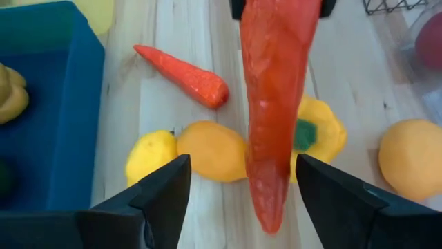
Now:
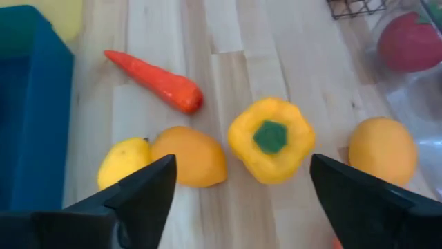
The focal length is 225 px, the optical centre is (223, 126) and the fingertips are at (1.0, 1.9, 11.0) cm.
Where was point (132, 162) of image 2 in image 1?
[159, 155]
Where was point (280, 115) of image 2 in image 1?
[310, 112]
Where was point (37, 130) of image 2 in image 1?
[72, 120]
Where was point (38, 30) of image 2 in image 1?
[76, 25]
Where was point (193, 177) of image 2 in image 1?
[216, 171]
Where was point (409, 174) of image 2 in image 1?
out of view
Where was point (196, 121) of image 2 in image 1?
[221, 115]
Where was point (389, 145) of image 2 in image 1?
[427, 149]
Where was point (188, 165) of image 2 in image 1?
[213, 159]
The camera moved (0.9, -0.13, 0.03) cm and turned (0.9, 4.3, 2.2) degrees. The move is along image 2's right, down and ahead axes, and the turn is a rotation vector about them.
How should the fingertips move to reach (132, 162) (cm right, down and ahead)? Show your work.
Same point in image 1: (159, 155)
Lens distortion: small
Without the rotation = (159, 155) rotated by (-0.9, -4.3, -2.2) degrees = (141, 162)
Parallax in x = 141 - 132 = 9 px, too small to triangulate
Depth by eye ~ 21.7 cm
Right of the camera = (x - centre x) * depth / focal length = (132 - 223) * 21.7 / 225 = -8.8 cm
Down from the camera = (y - centre y) * depth / focal length = (162 - 126) * 21.7 / 225 = 3.5 cm
Offset = (right, down, depth) - fingertips = (-8.8, 3.5, 21.7) - (1.0, 1.9, 11.0) = (-9.8, 1.6, 10.7) cm
If I closed now, would that point be between the fingertips? no
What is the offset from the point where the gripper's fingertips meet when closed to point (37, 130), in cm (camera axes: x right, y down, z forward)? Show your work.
Same point in image 1: (72, 120)
Lens distortion: small
Without the rotation = (72, 120) rotated by (-0.9, -4.3, -2.2) degrees = (46, 130)
Parallax in x = 46 - 37 = 9 px, too small to triangulate
Depth by eye ~ 21.7 cm
Right of the camera ~ -18.2 cm
Down from the camera ~ 0.3 cm
Offset = (right, down, depth) - fingertips = (-18.2, 0.3, 21.7) - (1.0, 1.9, 11.0) = (-19.2, -1.6, 10.7) cm
If I closed now, would that point be between the fingertips? no
